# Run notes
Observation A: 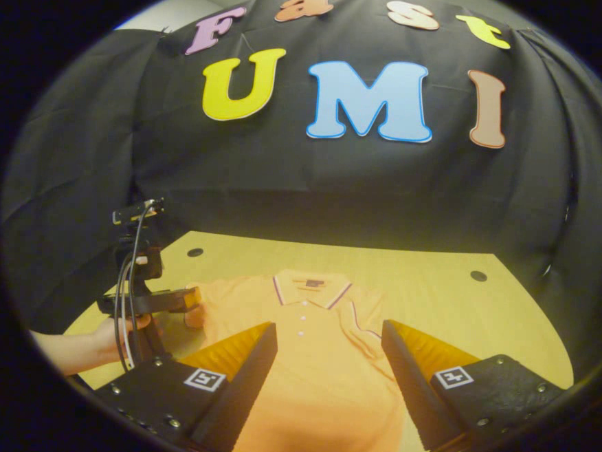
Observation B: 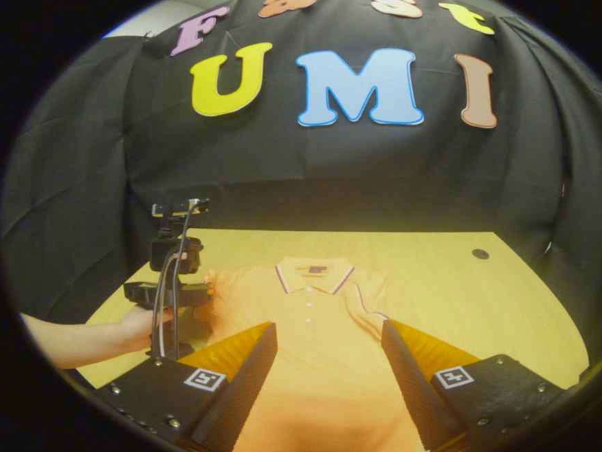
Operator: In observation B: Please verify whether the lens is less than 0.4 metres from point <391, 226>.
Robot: No
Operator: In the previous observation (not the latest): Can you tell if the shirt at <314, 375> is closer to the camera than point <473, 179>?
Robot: Yes
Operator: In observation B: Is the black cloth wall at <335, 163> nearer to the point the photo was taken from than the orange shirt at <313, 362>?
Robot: No
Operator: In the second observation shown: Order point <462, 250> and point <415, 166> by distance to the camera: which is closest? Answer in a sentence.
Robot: Point <462, 250> and point <415, 166> differ in depth, and the closer of them is point <462, 250>.
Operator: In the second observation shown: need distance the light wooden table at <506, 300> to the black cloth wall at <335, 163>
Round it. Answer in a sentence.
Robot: The estimated distance from the black cloth wall at <335, 163> to the light wooden table at <506, 300> is 0.58 metres.
